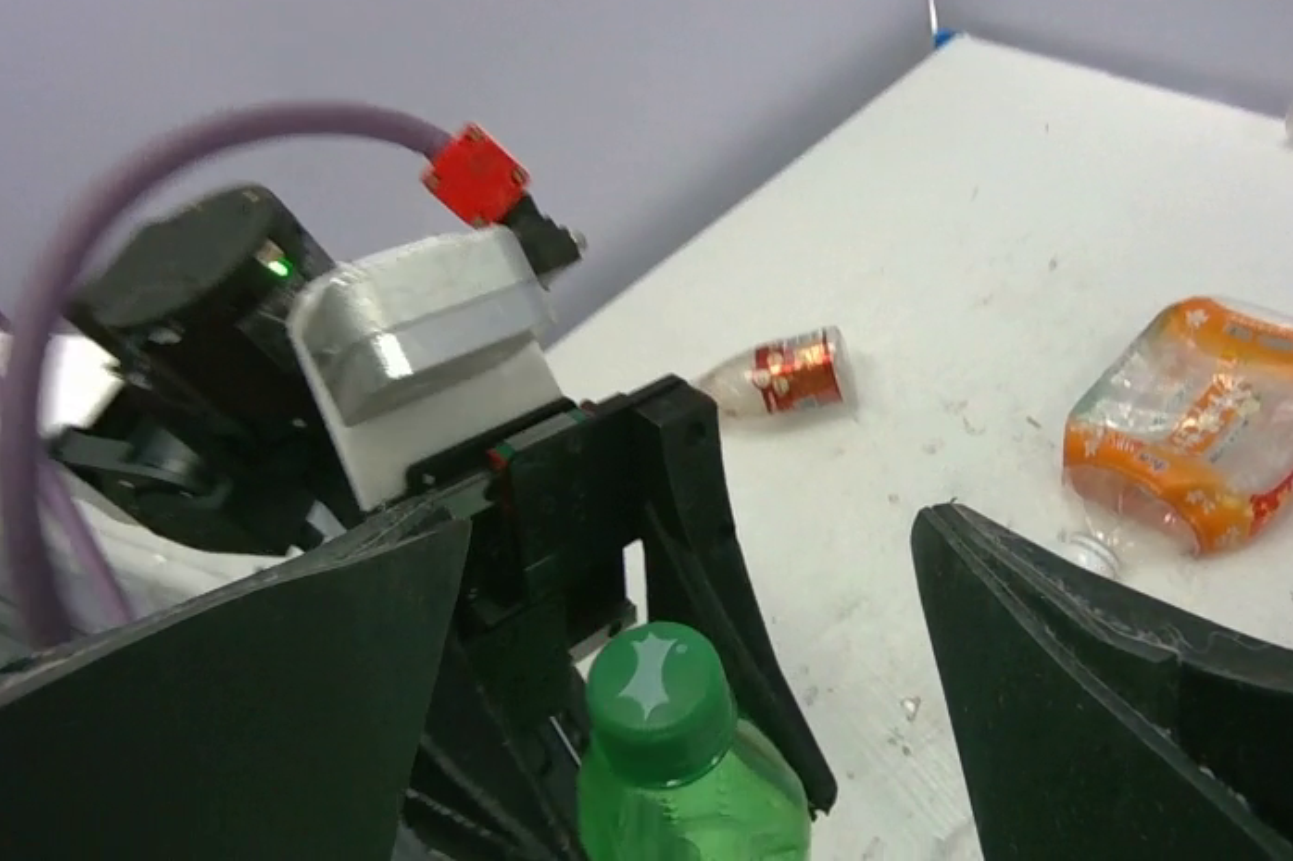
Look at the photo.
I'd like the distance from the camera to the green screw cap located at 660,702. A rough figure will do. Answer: Close to 16 centimetres.
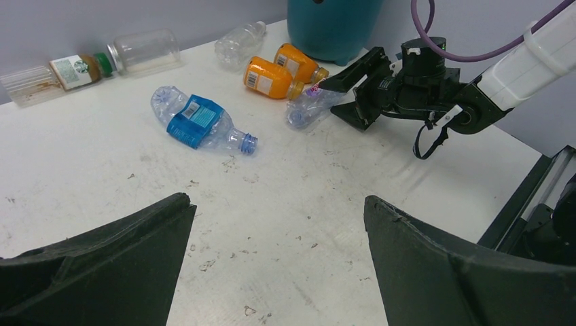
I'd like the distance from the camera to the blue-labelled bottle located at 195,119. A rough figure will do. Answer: Close to 51 centimetres.
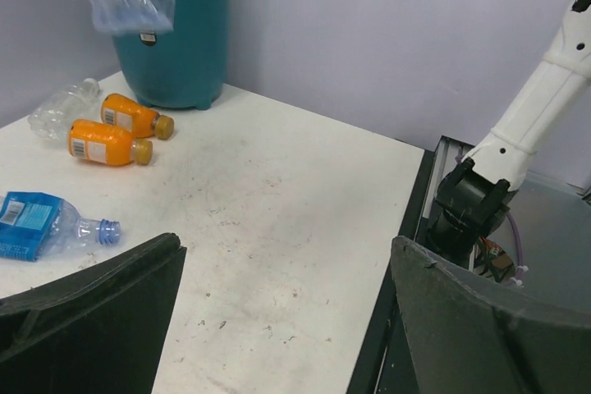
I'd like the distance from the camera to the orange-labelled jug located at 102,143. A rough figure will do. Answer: Close to 55 centimetres.
